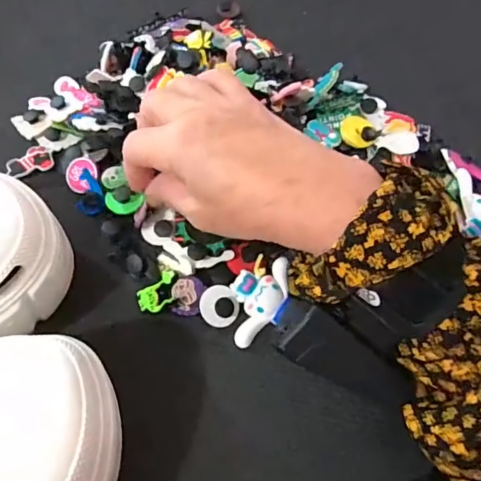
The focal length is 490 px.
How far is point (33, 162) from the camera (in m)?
0.341
